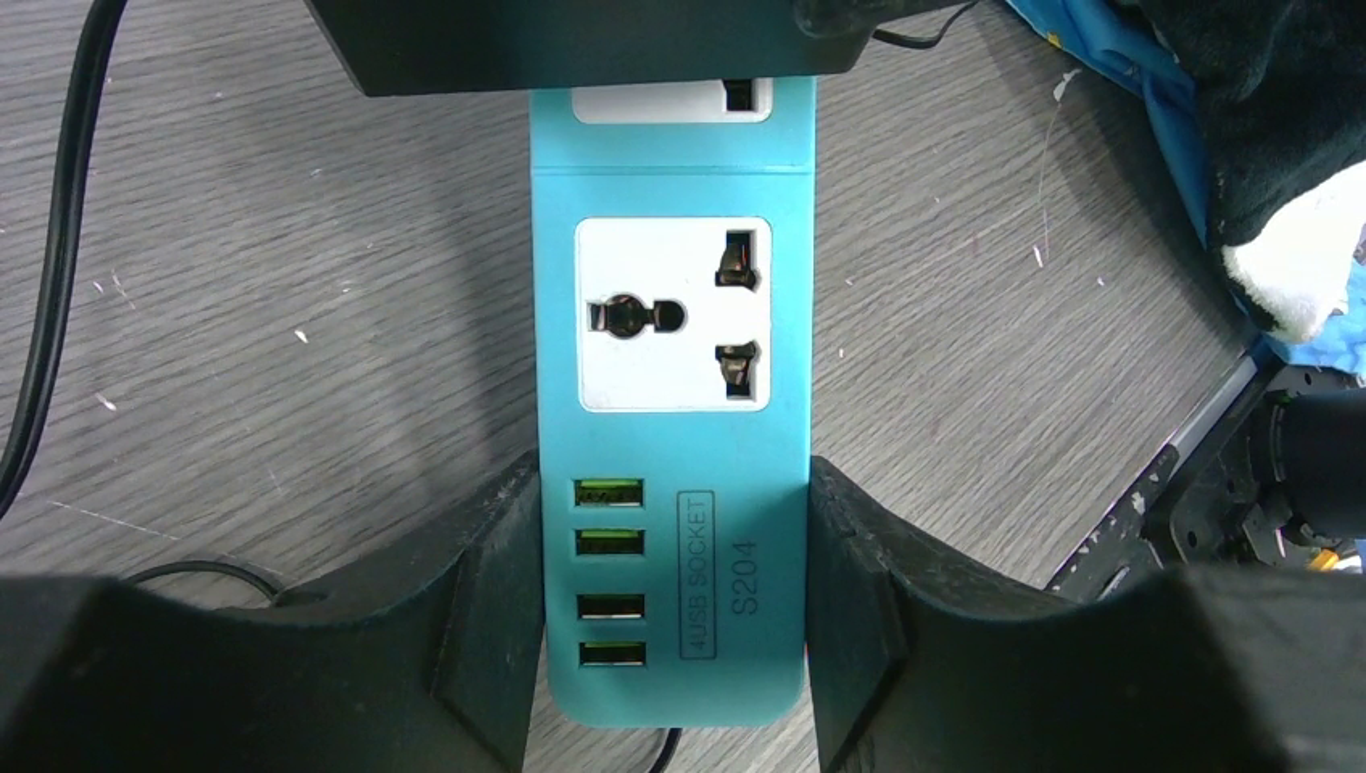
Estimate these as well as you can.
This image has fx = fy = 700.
**Question:** Ignore everything else; how wide is the teal power strip?
a. 4.8 cm
b. 2.3 cm
**Answer:** a. 4.8 cm

**Question:** Estimate the camera's range to the teal power strip.
a. 24.7 cm
b. 11.8 cm
**Answer:** b. 11.8 cm

**Question:** Before I go further, how long is the teal power strip?
a. 22.6 cm
b. 15.8 cm
c. 11.1 cm
**Answer:** c. 11.1 cm

